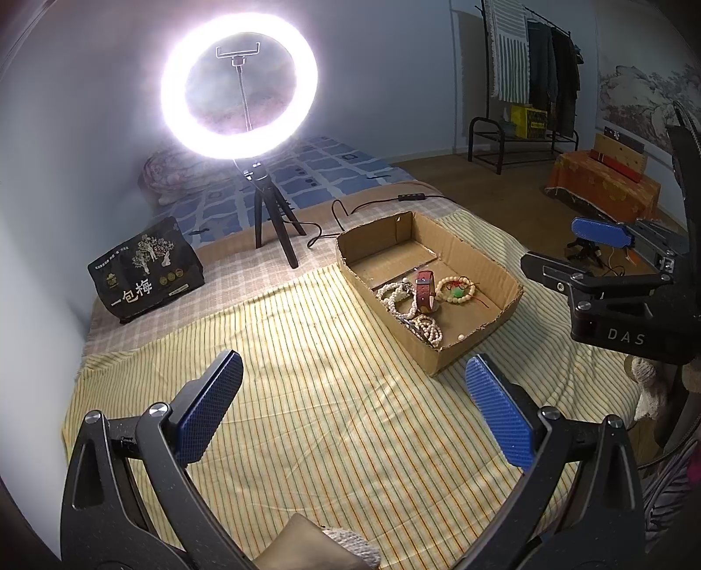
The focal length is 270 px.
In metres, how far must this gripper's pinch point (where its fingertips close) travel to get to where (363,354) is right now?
0.218

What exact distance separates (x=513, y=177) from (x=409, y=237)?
5.323 feet

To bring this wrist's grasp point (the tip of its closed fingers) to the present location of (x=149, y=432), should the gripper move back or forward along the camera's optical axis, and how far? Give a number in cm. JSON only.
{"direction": "back", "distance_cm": 7.8}

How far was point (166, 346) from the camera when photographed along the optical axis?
0.369 m

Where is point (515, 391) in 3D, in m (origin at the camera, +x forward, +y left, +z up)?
(0.076, -0.058, -0.041)

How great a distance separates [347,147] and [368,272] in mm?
999

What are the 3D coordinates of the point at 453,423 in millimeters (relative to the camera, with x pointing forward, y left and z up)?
(252, -113, -163)

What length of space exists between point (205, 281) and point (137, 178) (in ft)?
2.812

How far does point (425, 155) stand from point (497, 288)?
1945 mm

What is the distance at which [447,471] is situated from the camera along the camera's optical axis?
21.3 cm

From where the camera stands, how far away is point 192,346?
14.47 inches

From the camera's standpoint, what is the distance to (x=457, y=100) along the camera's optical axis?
1733 millimetres

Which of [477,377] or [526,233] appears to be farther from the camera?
[526,233]

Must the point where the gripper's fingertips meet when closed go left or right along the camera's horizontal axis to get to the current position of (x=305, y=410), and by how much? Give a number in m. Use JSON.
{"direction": "left", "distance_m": 0.054}

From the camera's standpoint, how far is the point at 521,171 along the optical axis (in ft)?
5.464

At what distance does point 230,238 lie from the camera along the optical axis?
2.019 feet

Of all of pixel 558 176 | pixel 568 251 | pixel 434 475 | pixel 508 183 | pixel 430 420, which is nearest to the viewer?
pixel 434 475

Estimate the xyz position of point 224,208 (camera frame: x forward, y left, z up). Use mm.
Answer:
(805, 422, 224)

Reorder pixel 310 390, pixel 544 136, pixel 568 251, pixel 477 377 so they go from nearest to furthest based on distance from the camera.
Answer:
1. pixel 477 377
2. pixel 310 390
3. pixel 568 251
4. pixel 544 136

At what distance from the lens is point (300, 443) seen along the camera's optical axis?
0.256 meters

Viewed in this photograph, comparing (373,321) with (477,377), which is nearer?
(477,377)

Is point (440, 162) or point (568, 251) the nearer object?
point (568, 251)

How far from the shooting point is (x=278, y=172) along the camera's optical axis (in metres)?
1.026

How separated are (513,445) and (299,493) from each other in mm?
249

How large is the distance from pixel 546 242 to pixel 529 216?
25.0 centimetres

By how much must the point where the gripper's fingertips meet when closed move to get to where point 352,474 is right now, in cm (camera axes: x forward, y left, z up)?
(9.4, -0.1, -16.9)

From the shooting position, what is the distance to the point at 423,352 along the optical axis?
0.931 feet
